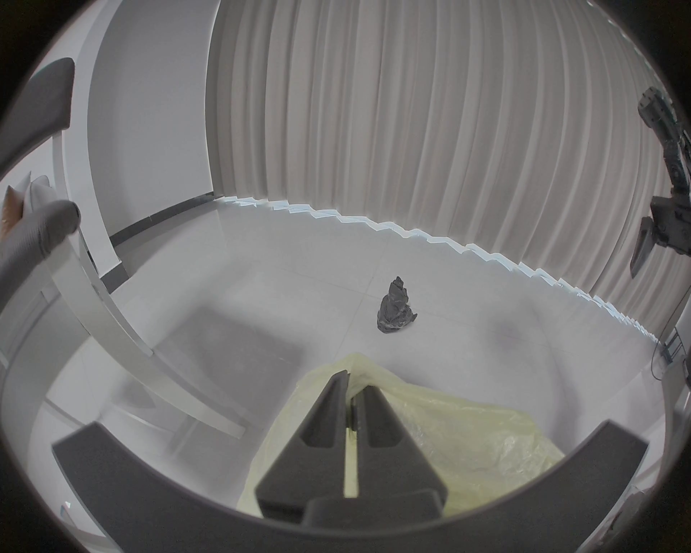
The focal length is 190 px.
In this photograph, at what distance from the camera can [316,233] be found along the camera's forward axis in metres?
1.045

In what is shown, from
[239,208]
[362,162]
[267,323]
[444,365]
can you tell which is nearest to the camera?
[444,365]

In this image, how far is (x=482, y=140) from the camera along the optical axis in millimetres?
724

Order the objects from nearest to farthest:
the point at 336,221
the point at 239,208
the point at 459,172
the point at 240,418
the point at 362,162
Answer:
the point at 240,418
the point at 459,172
the point at 362,162
the point at 336,221
the point at 239,208

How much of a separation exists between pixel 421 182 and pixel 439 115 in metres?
0.405

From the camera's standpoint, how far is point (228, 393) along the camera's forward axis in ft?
1.124

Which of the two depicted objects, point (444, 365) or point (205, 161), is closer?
point (444, 365)

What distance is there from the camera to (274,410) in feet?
1.091

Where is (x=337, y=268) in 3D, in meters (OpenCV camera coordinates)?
(-0.035, -0.039, 0.777)

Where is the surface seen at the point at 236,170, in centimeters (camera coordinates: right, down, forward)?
(-94.7, -93.1, 133.7)

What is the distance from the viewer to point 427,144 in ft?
2.731

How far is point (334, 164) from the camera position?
1.138 m

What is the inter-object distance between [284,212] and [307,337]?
113.4 cm

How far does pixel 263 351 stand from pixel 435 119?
1296 mm

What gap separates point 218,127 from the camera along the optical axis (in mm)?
1167

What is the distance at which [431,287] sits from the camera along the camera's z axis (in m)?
0.728

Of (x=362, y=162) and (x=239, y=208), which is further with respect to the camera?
(x=239, y=208)

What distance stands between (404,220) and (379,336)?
85.4 cm

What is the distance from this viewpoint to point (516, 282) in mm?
824

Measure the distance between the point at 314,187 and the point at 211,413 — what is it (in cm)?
132.1

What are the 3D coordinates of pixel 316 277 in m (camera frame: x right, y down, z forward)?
(-0.116, 0.000, 0.717)

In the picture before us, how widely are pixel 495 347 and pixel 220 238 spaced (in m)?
1.380

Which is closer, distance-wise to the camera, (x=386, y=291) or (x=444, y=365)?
(x=444, y=365)
